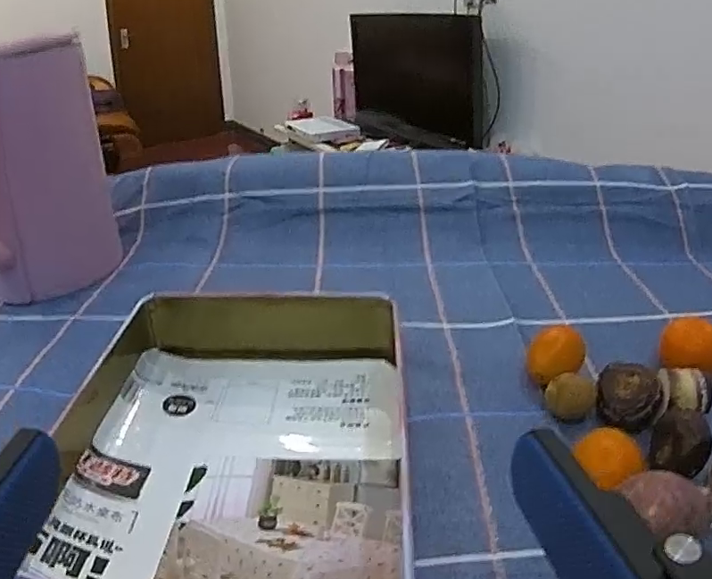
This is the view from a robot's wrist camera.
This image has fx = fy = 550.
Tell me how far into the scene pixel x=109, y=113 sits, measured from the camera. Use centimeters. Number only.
310.1
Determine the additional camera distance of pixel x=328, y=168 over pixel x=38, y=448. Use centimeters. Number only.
41.6
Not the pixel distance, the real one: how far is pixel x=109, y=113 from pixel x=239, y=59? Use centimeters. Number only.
127.4
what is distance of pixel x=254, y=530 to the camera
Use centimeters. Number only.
21.7
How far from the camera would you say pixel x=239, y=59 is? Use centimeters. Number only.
394.5
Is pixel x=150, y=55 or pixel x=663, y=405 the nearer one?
pixel x=663, y=405
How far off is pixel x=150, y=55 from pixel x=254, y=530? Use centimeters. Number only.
439.3
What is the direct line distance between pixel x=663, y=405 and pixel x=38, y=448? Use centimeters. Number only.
28.2
